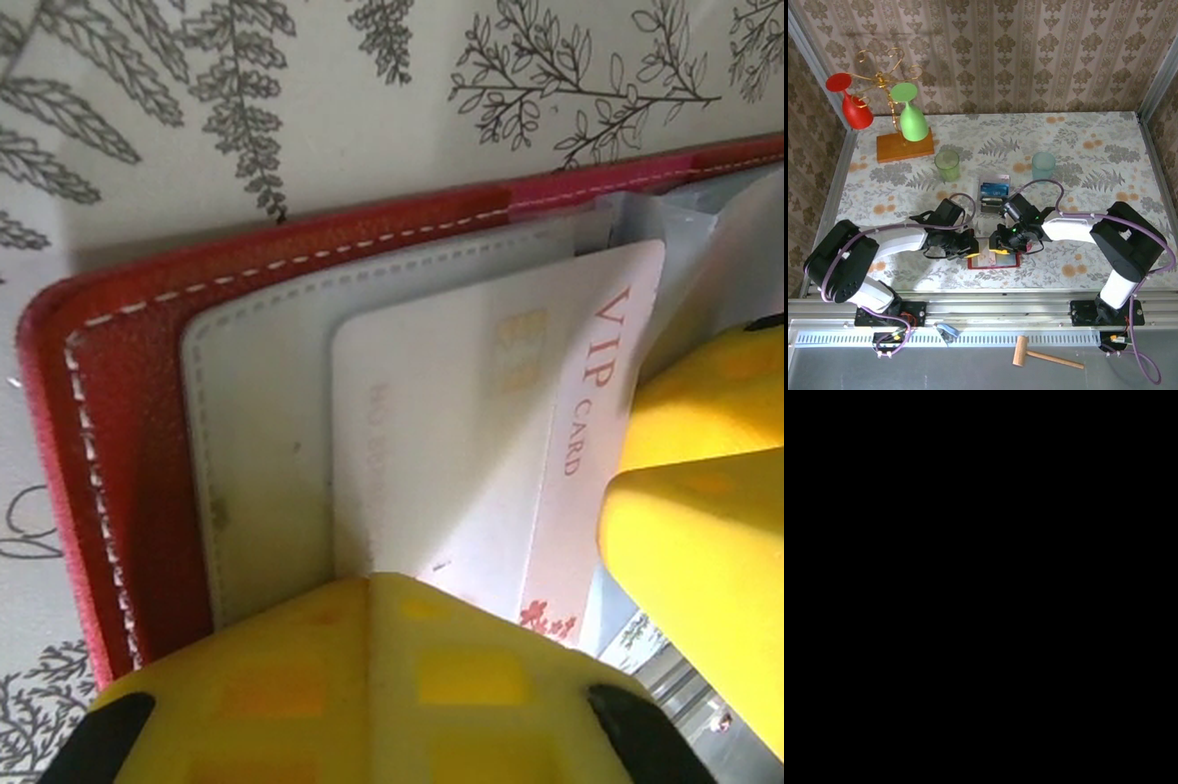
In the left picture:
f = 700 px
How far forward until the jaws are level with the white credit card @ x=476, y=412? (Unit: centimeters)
1.0 cm

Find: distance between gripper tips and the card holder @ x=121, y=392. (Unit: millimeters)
50 mm

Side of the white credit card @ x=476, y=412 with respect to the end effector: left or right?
Right

